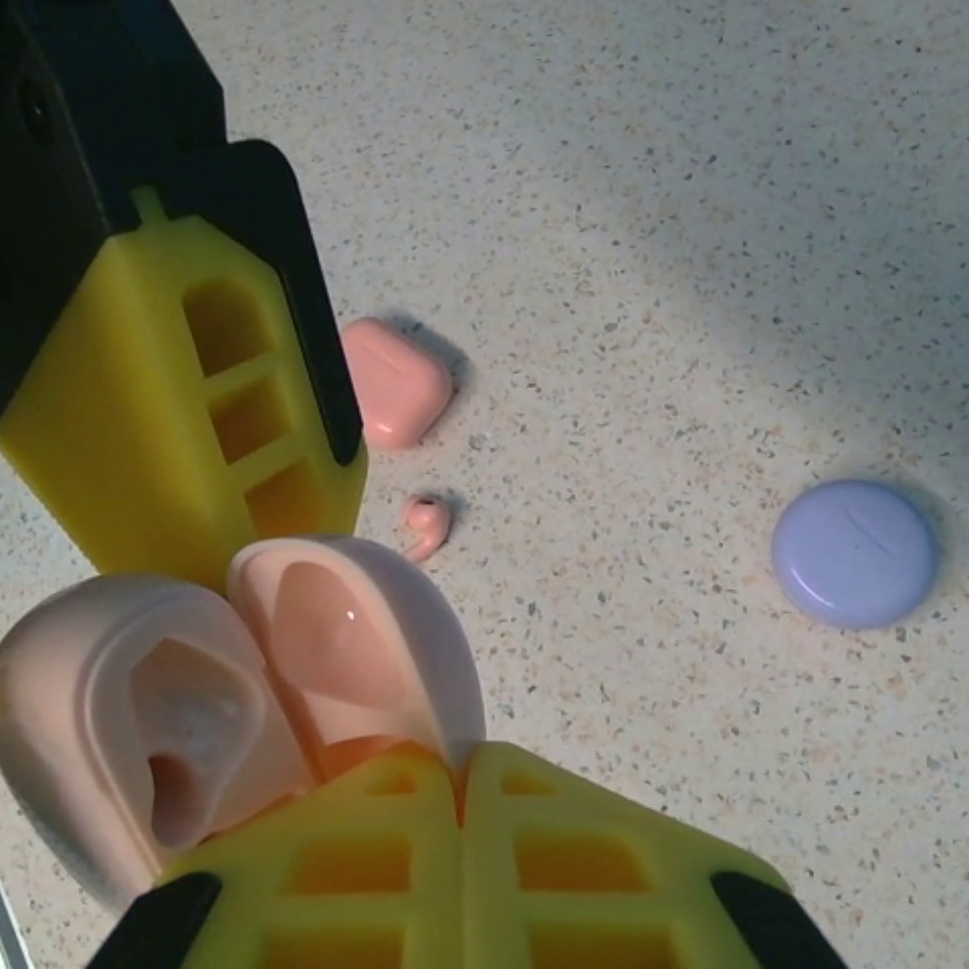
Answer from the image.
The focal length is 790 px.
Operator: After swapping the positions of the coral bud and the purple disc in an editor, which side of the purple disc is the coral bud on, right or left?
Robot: right
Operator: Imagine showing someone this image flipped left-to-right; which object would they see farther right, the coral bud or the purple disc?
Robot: the coral bud
